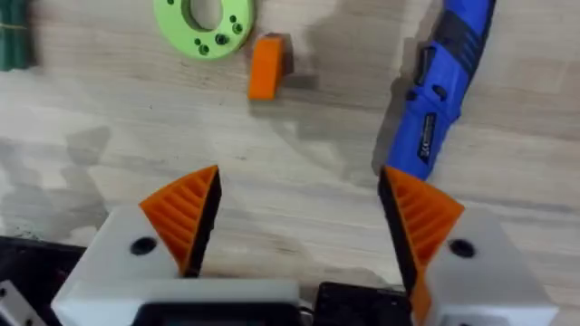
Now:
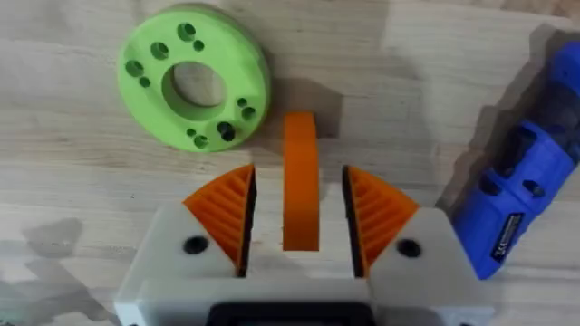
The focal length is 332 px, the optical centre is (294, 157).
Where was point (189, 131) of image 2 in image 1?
[196, 41]
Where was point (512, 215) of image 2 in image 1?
[427, 116]
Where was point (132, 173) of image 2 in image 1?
[153, 85]
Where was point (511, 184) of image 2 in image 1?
[424, 89]
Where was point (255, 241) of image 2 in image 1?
[240, 156]
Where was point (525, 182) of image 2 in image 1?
[433, 87]
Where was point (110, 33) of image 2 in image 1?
out of view
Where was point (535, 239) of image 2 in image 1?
[468, 168]
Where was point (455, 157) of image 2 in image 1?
[390, 82]
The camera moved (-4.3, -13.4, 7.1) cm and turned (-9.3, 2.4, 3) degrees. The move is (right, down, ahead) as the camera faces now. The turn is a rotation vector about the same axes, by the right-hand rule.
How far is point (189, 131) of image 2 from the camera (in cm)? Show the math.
In image 1: (196, 41)
Lens distortion: small
Corrected for the turn = (196, 41) rotated by (9.3, -2.4, -3) degrees = (165, -20)
Shift in y = -20 - 131 = -151 px
Pixels from centre = -20 - 157 = -177 px
Depth = (focal length * move down - pixels from centre * move ahead) / shift = (332 * (-13.4) - (-177) * 7.1) / (-151) = (-4448.8 - (-1256.7)) / (-151) = -3192.1 / (-151) = 21.1 cm
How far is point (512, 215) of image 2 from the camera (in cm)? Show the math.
In image 1: (427, 116)
Lens distortion: small
Corrected for the turn = (427, 116) rotated by (9.3, -2.4, -3) degrees = (412, 54)
Shift in y = 54 - 215 = -161 px
Pixels from centre = 54 - 157 = -103 px
Depth = (focal length * move down - pixels from centre * move ahead) / shift = (332 * (-13.4) - (-103) * 7.1) / (-161) = (-4448.8 - (-731.3)) / (-161) = -3717.5 / (-161) = 23.1 cm
